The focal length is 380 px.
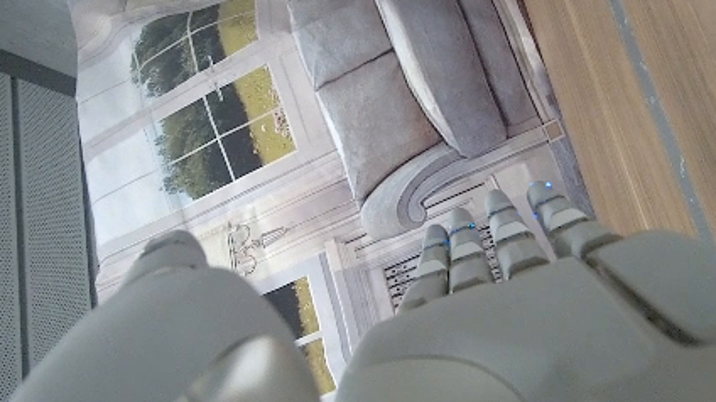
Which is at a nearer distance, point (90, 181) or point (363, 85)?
point (363, 85)

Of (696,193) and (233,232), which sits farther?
(233,232)

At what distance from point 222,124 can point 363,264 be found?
0.346 m

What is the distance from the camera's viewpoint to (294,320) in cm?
61.7

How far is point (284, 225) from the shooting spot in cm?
65.8

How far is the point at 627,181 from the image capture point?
33.0 cm

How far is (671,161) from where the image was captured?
24.0 centimetres

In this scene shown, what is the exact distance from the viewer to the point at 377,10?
62.0 cm

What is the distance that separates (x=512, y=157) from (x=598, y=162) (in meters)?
0.145

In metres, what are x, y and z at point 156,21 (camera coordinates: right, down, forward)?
(-0.388, -0.326, 0.789)

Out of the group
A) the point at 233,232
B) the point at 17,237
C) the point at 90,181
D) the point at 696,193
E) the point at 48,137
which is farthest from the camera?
the point at 48,137

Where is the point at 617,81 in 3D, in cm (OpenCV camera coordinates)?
(22.4, -9.5, 29.4)

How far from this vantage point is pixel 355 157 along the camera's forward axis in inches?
24.71

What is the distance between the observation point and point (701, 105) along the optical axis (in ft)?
0.623

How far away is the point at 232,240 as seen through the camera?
2.260ft

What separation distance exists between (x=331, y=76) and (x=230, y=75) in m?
0.190

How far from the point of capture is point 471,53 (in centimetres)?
57.0

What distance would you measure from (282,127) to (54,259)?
1.008 metres

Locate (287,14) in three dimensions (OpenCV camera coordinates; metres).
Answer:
(-0.121, -0.308, 0.686)

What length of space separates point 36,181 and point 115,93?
2.396 feet

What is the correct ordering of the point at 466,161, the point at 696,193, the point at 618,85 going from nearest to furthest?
the point at 696,193
the point at 618,85
the point at 466,161

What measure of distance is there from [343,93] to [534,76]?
1.009 feet

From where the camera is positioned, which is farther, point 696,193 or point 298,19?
point 298,19
